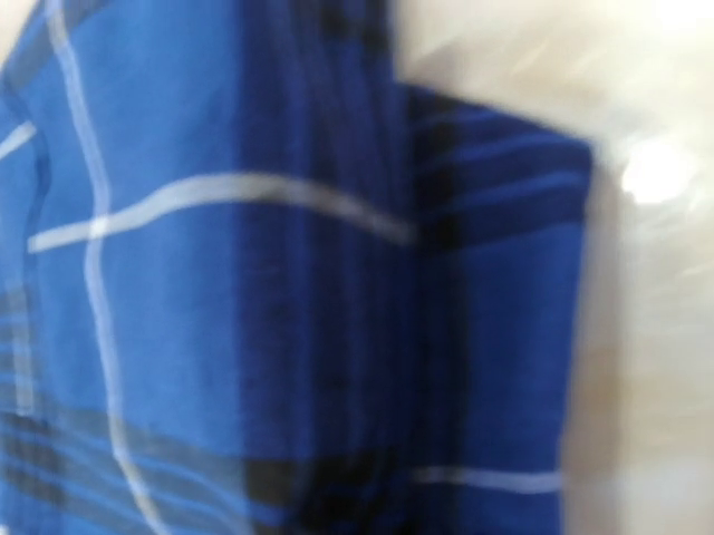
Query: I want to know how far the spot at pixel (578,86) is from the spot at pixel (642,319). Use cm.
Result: approx 5.2 centimeters
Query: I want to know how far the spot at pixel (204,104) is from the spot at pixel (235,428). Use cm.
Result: approx 5.1 centimeters
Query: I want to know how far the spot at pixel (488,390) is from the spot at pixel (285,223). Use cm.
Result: approx 6.1 centimeters
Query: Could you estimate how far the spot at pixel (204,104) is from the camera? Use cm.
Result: The depth is 8.8 centimeters.
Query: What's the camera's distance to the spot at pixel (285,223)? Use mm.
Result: 89 millimeters or so.
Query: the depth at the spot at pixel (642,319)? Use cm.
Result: That's 10.6 centimeters.
